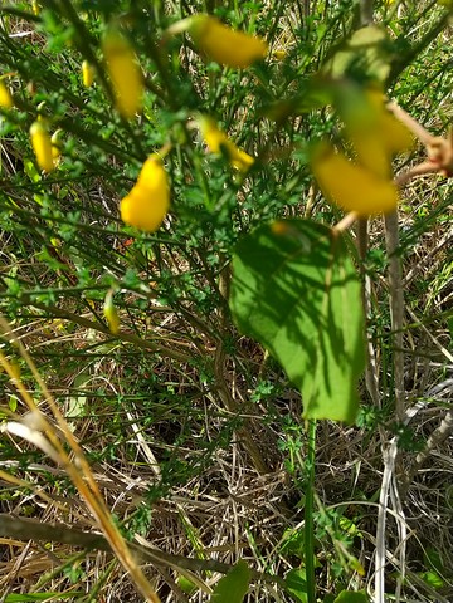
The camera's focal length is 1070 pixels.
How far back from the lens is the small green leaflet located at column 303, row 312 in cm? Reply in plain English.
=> The depth is 28.2 cm.
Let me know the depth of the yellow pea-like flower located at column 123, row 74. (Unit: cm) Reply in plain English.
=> Around 25.0 cm.
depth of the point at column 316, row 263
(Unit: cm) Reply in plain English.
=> The depth is 27.1 cm.
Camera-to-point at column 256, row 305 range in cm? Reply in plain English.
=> 28.5 cm, roughly.
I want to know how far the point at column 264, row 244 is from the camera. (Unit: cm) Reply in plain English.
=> Somewhere near 27.4 cm.
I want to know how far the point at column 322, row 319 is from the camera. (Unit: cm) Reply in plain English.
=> Close to 27.6 cm.
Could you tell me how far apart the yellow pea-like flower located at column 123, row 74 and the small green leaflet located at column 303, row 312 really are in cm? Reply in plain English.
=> It's about 7.8 cm.
